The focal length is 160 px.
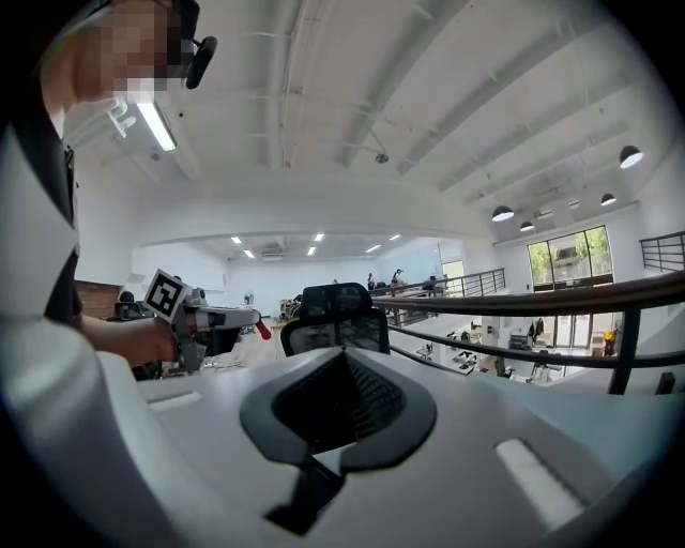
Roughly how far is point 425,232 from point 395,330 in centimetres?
333.6

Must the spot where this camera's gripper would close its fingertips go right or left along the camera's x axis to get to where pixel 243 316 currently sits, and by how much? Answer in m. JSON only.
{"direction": "left", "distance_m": 0.167}

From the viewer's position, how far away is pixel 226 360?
90.75 inches

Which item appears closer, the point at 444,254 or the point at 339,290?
the point at 339,290

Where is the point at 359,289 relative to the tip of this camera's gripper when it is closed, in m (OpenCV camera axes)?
(0.069, 0.049, 0.705)

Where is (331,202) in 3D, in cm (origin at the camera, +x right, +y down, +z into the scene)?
(-29.1, -125.3, 290.0)

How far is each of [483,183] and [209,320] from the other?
227.77 inches

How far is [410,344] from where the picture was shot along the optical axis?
9.965 feet

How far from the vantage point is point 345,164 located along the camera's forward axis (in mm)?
3006

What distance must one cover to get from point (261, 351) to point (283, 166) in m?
3.575

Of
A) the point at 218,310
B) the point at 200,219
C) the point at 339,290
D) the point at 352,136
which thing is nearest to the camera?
the point at 218,310

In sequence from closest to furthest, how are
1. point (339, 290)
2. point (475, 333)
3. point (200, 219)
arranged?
point (339, 290)
point (200, 219)
point (475, 333)

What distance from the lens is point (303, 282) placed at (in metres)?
5.323

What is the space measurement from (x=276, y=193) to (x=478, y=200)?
18.480ft

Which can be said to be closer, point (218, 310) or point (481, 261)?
point (218, 310)

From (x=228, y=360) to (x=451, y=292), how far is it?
548.6 cm

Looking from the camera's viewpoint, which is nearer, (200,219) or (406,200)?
(200,219)

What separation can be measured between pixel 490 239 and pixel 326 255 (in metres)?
6.320

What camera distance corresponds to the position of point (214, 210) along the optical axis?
2.126 metres

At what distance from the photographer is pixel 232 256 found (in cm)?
475.2

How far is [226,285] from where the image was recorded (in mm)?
4495

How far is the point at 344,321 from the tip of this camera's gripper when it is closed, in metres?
0.673

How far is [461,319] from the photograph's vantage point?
11.967 ft

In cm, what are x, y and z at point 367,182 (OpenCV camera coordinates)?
(46.0, -191.9, 330.0)

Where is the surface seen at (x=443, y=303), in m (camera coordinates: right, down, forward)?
(0.480, 0.169, 0.725)

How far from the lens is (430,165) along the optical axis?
10.531 ft

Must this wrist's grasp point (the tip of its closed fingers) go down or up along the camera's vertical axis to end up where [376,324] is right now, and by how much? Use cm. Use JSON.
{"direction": "down", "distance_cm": 23.1}
